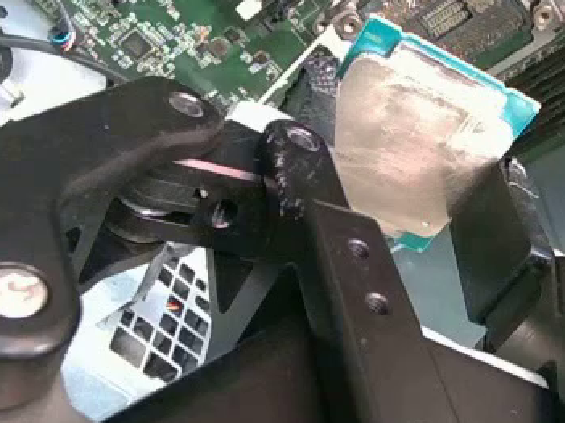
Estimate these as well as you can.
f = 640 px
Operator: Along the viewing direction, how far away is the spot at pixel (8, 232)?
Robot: 72 millimetres.
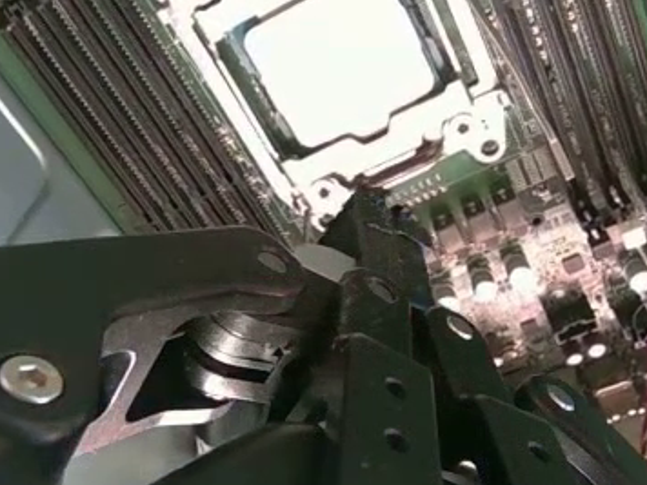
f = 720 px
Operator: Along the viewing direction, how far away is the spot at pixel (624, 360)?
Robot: 258 millimetres.
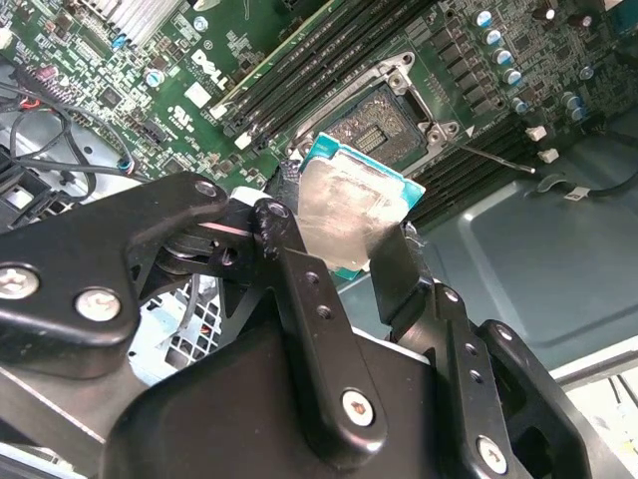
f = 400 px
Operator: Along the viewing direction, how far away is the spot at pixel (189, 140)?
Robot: 271 millimetres.
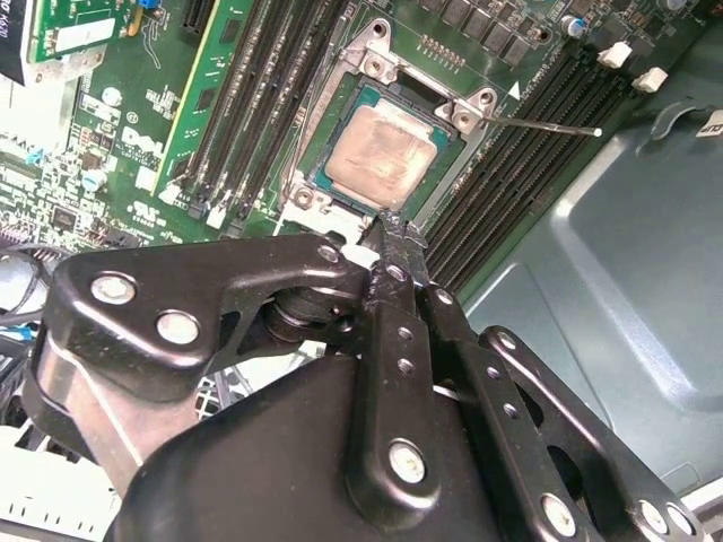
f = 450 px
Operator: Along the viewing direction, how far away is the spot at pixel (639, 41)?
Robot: 184 millimetres.
